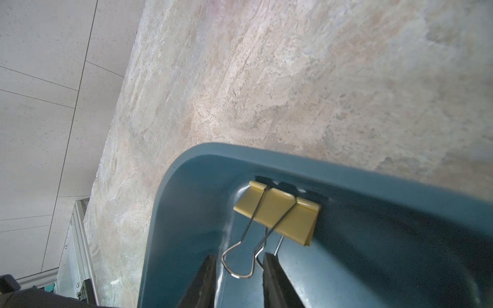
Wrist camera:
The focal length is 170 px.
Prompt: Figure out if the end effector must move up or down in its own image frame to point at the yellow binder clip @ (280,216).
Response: up

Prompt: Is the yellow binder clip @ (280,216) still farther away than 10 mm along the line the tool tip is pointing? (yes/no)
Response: yes

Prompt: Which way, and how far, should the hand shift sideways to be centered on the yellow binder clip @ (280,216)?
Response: right: 25 mm

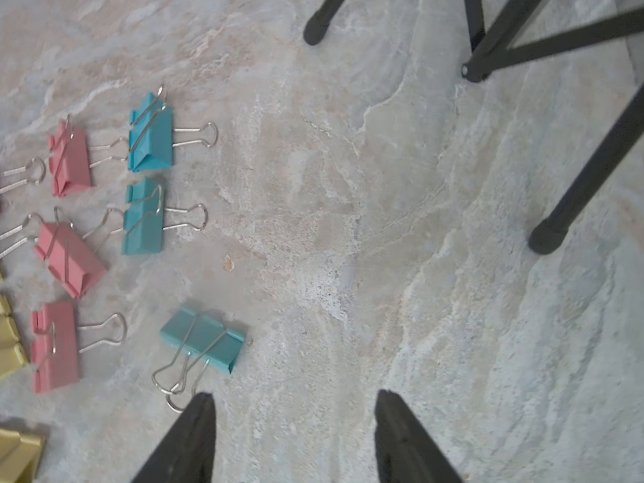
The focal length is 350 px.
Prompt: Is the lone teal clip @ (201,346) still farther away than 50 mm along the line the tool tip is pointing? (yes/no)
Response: yes

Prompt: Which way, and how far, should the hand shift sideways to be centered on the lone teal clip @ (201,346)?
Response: left: 61 mm

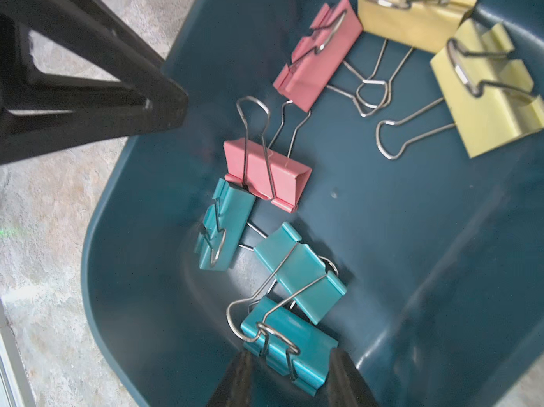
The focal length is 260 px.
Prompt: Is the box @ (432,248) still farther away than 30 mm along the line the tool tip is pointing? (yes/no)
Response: yes

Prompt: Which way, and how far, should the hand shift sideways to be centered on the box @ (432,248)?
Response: right: 73 mm

